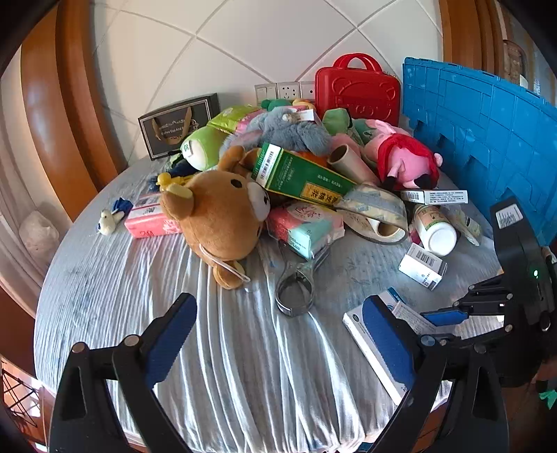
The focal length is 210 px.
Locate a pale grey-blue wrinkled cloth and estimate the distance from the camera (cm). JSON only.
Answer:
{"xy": [226, 348], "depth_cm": 20.5}

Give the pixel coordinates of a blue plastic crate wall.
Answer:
[487, 132]

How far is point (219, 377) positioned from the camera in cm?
17.9

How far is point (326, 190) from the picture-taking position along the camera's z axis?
295mm

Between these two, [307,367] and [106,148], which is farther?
[106,148]

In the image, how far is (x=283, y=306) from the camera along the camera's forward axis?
22.4 cm

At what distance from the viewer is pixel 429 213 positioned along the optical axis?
0.249m

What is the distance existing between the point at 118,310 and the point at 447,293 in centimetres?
47.2

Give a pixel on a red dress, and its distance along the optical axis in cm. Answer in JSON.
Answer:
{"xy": [407, 160], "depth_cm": 27.6}

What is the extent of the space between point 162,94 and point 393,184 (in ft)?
2.700

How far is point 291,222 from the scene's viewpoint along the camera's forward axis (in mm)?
273

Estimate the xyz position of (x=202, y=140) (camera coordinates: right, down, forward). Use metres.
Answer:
(-0.152, -0.192, 0.387)

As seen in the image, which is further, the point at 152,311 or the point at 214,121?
the point at 214,121

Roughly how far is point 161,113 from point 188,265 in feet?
1.892

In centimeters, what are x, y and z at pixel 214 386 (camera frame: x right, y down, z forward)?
(-6.3, 15.3, 17.1)

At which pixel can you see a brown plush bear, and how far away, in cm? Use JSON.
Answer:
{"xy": [223, 216], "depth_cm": 22.0}

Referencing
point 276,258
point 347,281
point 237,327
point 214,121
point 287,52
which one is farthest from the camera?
point 287,52

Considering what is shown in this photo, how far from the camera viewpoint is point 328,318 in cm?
22.7

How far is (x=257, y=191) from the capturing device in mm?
254

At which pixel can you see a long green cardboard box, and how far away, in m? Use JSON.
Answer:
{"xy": [299, 174], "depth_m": 0.261}

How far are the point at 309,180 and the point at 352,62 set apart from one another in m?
0.651

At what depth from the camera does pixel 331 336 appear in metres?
0.209
